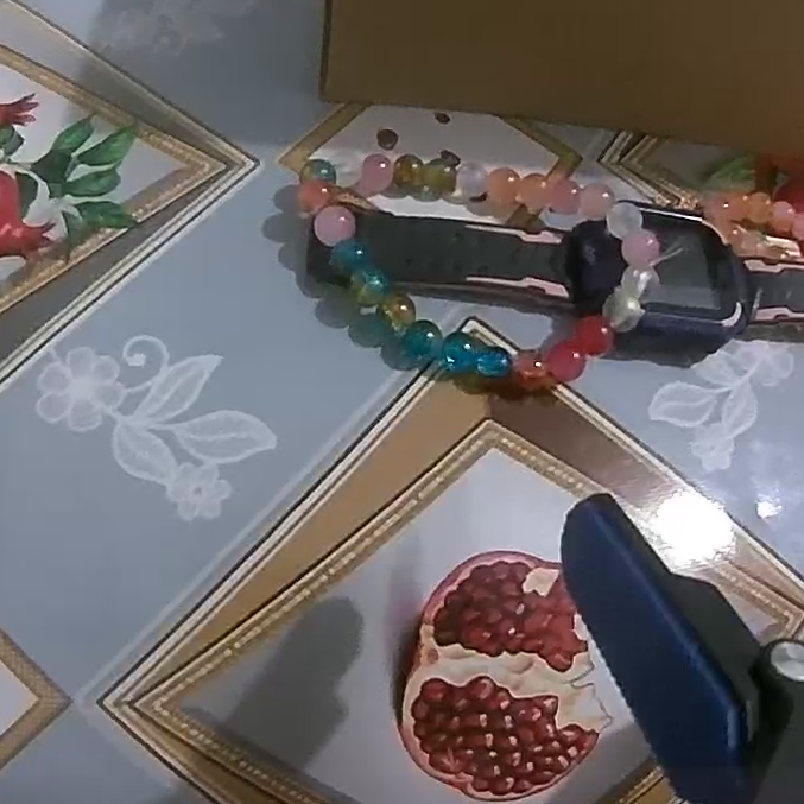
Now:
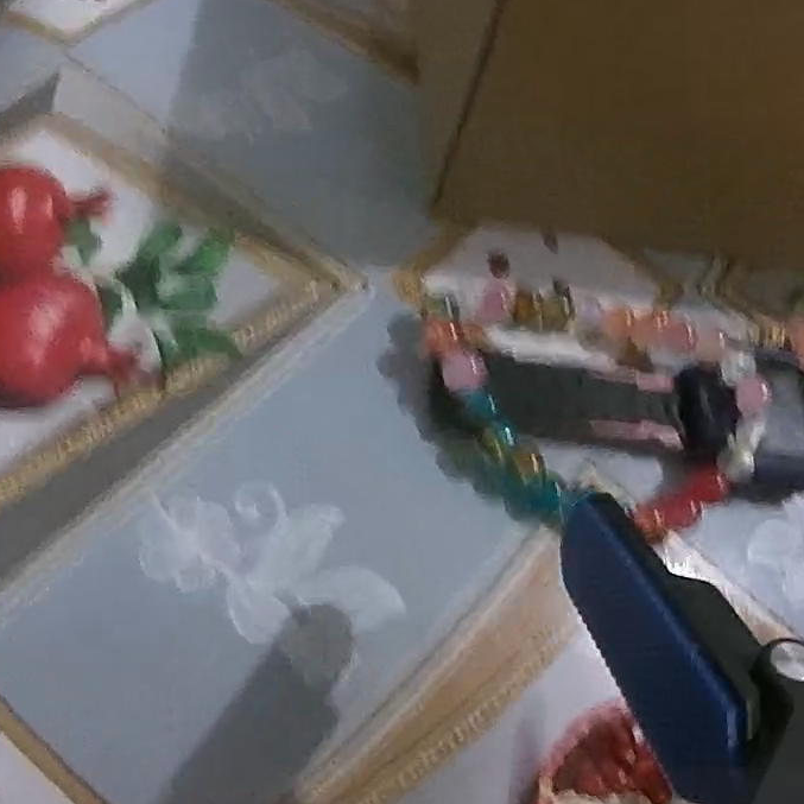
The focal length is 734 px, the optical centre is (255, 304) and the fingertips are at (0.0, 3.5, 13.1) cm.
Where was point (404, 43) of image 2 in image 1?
out of view
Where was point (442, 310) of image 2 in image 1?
[317, 174]
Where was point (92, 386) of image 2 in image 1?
[7, 262]
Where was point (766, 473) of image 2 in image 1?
[662, 326]
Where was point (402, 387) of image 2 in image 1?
[285, 248]
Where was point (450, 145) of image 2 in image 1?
[325, 28]
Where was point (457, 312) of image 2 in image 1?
[334, 176]
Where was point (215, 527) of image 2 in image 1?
[105, 375]
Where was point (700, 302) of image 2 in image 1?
[599, 170]
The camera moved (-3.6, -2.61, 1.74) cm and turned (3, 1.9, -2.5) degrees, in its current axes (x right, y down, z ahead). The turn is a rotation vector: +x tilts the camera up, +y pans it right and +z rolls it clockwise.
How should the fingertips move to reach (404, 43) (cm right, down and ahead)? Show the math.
In image 1: out of view, so can't triangulate
Estimated depth ≈ 25.9 cm
Right of the camera ≈ 5.6 cm
Down from the camera ≈ -9.8 cm
From the fingertips = (right, down, depth) - fingertips = (5.6, -9.8, 25.9) - (0.0, 3.5, 13.1) = (5.6, -13.3, 12.8) cm
Between the fingers? no
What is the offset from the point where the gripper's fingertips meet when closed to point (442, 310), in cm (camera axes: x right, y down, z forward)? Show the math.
In image 1: (317, 174)
Lens distortion: small
With the camera's turn undone = (317, 174) rotated by (-3, -1.9, 2.5) degrees = (297, 216)
Shift in x = 297 - 442 = -145 px
Pixels from centre = 297 - 255 = 42 px
Depth = (focal length · move right - pixels from centre · move ahead) / shift = (734 · (-3.6) - 42 · 1.74) / (-145) = (-2642.4 - 73.08) / (-145) = -2715.48 / (-145) = 18.7 cm
Right of the camera = (x - centre x) · depth / focal length = (442 - 255) · 18.7 / 734 = 4.8 cm
Down from the camera = (y - centre y) · depth / focal length = (310 - 304) · 18.7 / 734 = 0.2 cm
From the fingertips = (right, down, depth) - fingertips = (4.8, 0.2, 18.7) - (0.0, 3.5, 13.1) = (4.8, -3.3, 5.6) cm
Between the fingers? no
